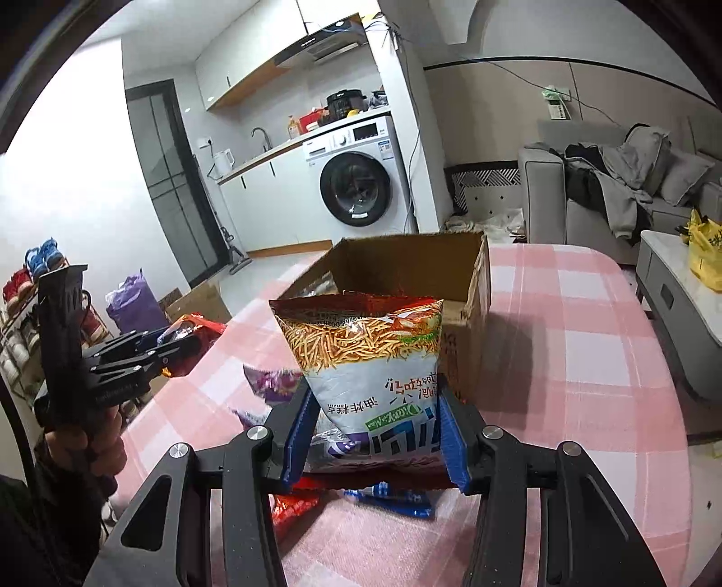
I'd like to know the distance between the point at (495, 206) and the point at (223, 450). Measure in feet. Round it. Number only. 9
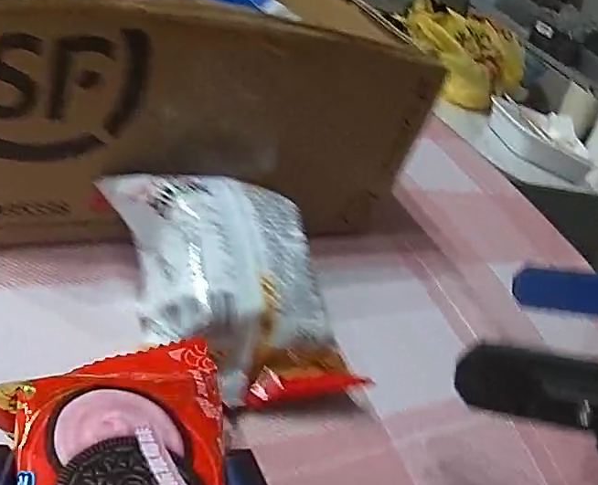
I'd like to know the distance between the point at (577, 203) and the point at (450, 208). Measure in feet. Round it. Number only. 3
